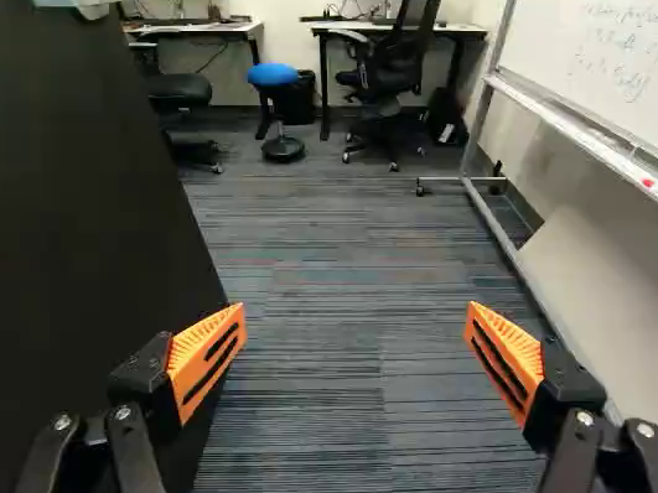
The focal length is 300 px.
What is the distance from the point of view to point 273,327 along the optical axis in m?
1.176

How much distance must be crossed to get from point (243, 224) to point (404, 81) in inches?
53.04

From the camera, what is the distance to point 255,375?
1038mm

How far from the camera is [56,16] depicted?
0.408m

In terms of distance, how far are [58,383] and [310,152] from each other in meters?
2.166

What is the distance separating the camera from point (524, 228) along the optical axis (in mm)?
1555

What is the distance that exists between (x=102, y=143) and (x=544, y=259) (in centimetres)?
146.1

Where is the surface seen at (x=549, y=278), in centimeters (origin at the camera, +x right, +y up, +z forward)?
(89.7, -12.8, 114.5)

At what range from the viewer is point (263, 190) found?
194.6cm

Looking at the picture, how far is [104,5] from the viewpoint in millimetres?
494

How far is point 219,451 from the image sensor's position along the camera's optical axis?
87.6cm

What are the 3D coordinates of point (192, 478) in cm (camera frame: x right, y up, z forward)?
(-36.6, -62.6, 81.8)

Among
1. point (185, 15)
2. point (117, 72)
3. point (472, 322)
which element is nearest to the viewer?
point (472, 322)

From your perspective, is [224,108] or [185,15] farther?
[224,108]

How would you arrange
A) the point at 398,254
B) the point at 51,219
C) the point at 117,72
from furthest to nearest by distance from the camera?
the point at 398,254, the point at 117,72, the point at 51,219

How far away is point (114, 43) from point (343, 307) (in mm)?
1022

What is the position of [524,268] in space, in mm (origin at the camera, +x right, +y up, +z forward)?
(835, -92, 1209)

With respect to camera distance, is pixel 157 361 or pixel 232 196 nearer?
pixel 157 361

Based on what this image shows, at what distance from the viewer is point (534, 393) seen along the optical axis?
0.110 meters

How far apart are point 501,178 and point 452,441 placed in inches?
60.06

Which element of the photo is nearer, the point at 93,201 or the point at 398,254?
the point at 93,201

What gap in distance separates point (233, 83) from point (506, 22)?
2.371 m

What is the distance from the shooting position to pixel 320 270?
1.391 m
